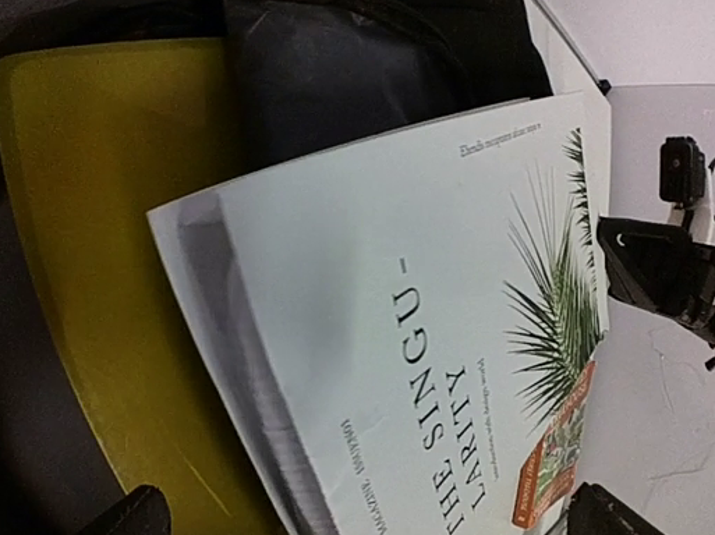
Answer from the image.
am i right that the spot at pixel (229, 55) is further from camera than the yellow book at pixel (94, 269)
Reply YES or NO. YES
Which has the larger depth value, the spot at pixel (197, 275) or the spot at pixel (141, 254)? spot at pixel (141, 254)
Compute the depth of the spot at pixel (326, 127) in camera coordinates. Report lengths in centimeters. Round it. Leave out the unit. 16
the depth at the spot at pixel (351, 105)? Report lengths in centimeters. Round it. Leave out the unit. 17
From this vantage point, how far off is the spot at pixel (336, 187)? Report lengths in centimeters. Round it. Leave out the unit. 13
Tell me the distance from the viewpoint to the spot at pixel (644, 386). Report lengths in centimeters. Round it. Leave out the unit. 65
